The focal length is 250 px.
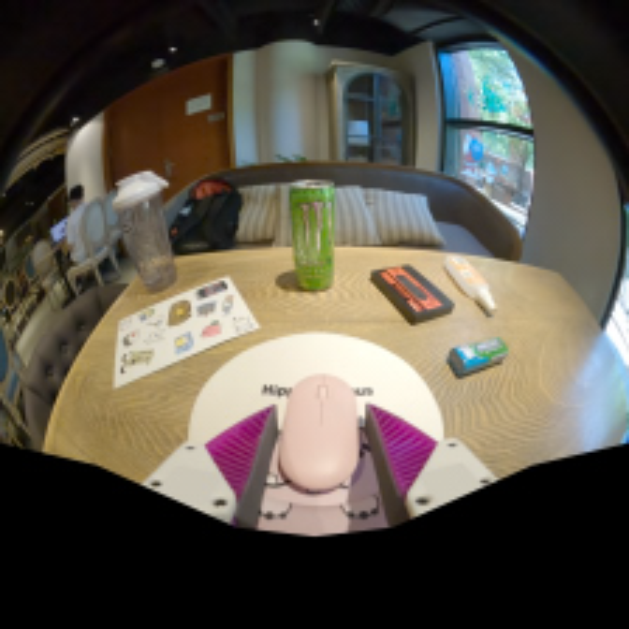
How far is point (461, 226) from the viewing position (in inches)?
45.38

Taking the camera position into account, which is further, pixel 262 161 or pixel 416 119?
pixel 262 161

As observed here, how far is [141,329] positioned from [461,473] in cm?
39.4

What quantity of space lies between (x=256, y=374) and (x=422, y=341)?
191 millimetres

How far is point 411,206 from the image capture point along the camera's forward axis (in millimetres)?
1044

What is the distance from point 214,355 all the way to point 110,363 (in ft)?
0.566

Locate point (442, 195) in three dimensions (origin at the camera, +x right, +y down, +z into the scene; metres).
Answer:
(0.724, -0.676, 1.140)

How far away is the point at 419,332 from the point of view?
282 millimetres

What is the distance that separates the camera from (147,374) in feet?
0.776

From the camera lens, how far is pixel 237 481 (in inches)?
2.95

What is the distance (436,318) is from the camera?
300 millimetres

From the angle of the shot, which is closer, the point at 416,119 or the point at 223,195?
the point at 223,195

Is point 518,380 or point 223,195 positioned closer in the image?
point 518,380

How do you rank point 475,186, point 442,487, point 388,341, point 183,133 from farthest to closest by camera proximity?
point 183,133
point 475,186
point 388,341
point 442,487

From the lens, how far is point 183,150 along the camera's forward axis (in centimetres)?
207.9

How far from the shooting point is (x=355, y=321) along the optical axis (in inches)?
11.88

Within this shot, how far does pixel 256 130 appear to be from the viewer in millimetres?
2066

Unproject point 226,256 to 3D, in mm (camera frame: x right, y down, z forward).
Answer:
(-180, -115, 465)

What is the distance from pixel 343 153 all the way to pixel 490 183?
1.354 metres

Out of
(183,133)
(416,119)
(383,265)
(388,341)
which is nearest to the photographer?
(388,341)

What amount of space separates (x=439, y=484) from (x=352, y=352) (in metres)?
0.195

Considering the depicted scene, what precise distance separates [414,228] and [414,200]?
24.3cm

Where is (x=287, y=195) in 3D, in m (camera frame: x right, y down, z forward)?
(-0.130, -0.570, 1.080)
